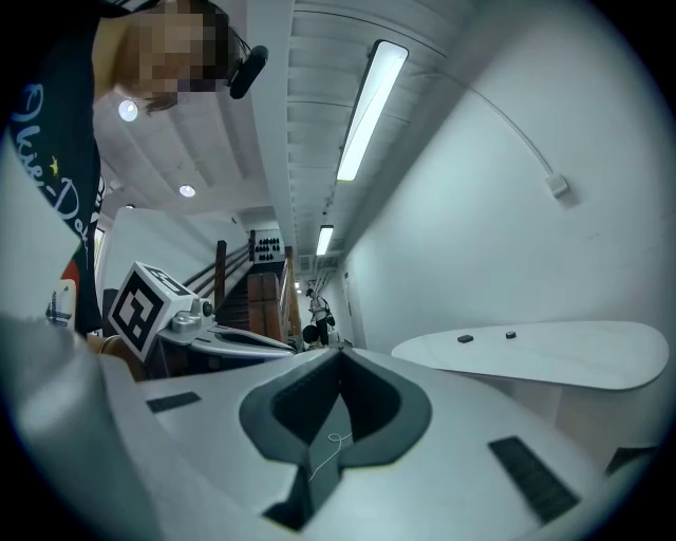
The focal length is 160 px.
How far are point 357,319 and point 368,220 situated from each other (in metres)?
2.146

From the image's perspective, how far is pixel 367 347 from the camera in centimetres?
295.7

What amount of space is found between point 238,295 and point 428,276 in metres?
3.502

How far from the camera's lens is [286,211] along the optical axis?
6.883 ft

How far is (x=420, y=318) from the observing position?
4.717 feet

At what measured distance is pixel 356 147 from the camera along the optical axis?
1.115 metres

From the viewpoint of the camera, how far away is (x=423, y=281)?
4.553ft

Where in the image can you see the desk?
(548,354)

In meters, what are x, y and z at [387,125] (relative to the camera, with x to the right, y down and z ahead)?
(0.442, -1.427, 1.229)

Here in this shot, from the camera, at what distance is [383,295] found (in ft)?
7.134

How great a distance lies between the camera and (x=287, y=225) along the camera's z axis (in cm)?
246.0

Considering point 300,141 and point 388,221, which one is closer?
point 300,141

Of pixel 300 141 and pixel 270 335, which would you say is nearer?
pixel 270 335

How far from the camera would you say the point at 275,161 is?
1278 mm

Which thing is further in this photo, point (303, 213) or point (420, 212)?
point (303, 213)

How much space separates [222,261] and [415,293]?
3.485m

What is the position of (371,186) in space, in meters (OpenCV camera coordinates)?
(0.415, -1.194, 2.131)

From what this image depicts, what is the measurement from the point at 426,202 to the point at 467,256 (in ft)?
1.957
